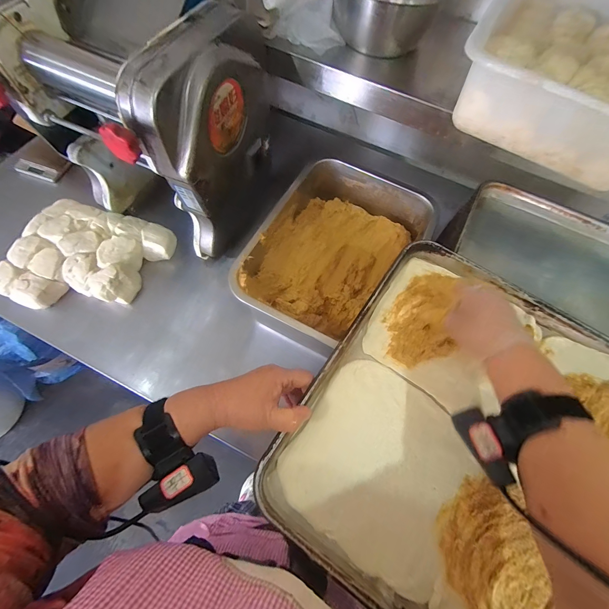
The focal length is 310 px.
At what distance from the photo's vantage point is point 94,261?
59.4cm

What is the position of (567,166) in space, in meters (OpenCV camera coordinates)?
(0.324, -0.170, 0.381)

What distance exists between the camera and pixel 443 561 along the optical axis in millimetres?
308

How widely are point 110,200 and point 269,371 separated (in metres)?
0.56

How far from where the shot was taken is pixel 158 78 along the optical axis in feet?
1.13

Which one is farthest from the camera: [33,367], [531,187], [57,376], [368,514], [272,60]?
[57,376]

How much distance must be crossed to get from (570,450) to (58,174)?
101.6 cm

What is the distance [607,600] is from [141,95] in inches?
22.86

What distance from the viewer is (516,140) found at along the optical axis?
1.277 feet

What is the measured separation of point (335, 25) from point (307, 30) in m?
0.05

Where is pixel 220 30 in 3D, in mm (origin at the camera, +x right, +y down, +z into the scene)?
(-106, -347, 391)

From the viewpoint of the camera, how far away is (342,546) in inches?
12.10

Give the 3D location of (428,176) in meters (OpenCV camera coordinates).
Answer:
(0.344, -0.354, 0.857)

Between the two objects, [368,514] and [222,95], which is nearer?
[368,514]

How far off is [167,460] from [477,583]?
0.33 m

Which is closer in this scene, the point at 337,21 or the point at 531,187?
the point at 337,21

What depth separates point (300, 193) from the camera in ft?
1.94

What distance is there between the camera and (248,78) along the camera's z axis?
0.44 meters

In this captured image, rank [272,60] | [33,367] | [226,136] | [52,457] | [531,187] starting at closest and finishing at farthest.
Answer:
[52,457], [226,136], [272,60], [531,187], [33,367]

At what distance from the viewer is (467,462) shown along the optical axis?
1.135 ft

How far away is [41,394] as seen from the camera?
1.19 m

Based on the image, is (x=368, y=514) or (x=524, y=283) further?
(x=524, y=283)

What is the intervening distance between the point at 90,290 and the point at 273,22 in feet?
1.86
